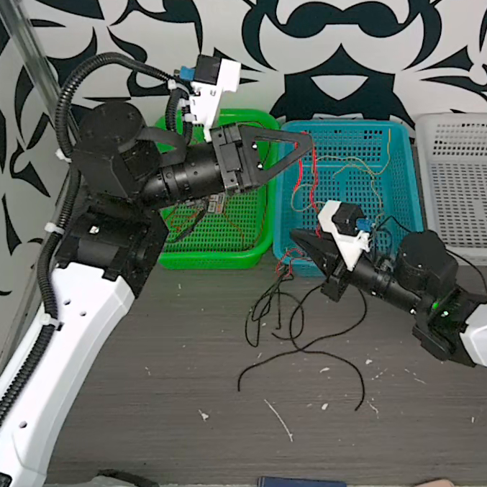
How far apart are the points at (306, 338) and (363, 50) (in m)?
0.573
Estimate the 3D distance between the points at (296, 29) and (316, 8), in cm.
5.6
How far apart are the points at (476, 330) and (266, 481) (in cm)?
40.2
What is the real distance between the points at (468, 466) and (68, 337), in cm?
63.6
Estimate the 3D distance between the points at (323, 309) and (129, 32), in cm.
64.9
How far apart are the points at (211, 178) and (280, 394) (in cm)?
47.5
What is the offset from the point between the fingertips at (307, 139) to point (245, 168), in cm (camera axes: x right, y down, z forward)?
-6.3, 3.3, -3.1
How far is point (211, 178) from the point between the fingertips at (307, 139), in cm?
11.3
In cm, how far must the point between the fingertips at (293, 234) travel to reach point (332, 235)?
11.3
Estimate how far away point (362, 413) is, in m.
0.867
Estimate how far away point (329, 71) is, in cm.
113.8
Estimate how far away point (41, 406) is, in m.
0.418
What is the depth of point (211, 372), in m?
0.904
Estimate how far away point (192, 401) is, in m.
0.880
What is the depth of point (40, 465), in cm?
41.7
